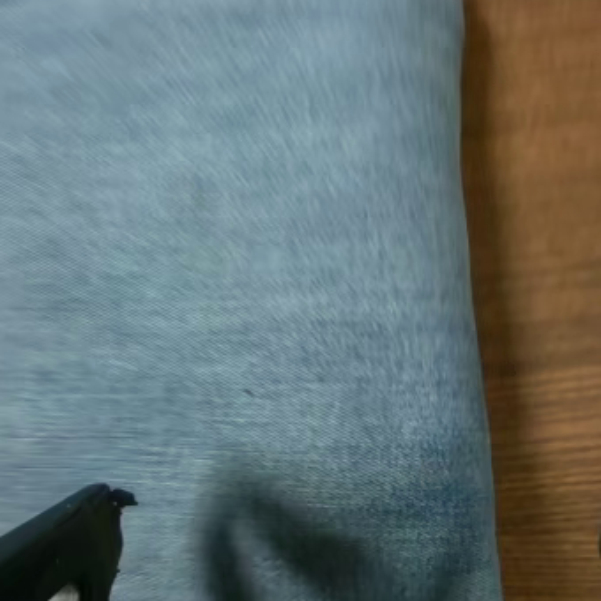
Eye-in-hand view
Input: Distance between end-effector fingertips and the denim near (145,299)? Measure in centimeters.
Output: 7.1 centimeters in a straight line.
